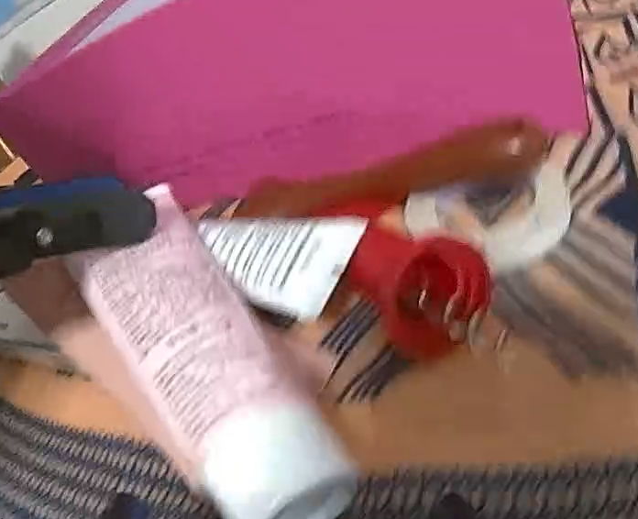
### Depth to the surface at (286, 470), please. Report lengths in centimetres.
I'd say 12.1 centimetres.

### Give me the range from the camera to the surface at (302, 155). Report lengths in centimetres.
Looks like 25.6 centimetres.

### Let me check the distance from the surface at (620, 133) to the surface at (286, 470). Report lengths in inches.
Approximately 7.3 inches.

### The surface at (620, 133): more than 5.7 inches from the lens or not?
yep

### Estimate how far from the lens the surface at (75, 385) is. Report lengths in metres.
Estimated at 0.224 metres.

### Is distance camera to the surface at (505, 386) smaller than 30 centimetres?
yep

